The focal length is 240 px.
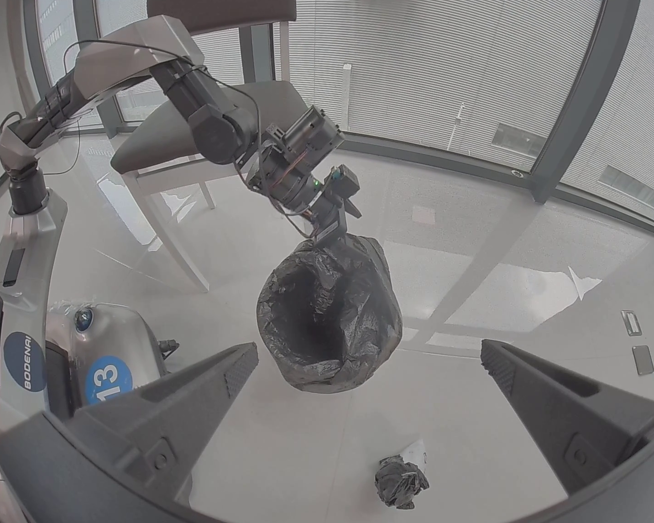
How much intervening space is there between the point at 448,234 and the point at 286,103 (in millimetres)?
678

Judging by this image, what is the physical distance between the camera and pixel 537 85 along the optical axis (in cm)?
58.4

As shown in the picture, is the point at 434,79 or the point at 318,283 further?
the point at 434,79

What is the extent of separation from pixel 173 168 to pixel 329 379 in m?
0.414

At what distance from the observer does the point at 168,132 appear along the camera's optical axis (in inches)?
14.09

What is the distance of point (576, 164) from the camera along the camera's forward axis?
0.742 m

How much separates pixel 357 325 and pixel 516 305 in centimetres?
59.5

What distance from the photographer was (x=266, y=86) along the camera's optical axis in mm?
510

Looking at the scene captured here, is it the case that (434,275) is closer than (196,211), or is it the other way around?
(434,275)

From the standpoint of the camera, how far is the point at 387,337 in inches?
13.90

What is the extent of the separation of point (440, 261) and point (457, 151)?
0.683 m

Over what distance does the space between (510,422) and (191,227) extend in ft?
3.753

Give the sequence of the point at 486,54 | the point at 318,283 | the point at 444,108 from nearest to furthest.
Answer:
the point at 318,283 → the point at 486,54 → the point at 444,108

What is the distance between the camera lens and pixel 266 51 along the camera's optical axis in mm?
825

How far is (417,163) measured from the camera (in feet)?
3.412

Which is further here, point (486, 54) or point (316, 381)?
point (486, 54)

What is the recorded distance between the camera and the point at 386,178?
97.1 centimetres

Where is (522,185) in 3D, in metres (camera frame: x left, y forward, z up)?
(-0.999, 0.908, 0.372)

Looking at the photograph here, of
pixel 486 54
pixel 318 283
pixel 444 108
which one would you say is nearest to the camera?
pixel 318 283

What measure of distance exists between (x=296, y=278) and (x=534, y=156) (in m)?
1.305

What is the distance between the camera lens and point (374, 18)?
63.4 centimetres

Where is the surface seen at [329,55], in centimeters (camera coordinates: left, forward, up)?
(2.6, 81.5, 90.8)

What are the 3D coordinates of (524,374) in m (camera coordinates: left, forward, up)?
(-0.066, 0.061, -0.043)
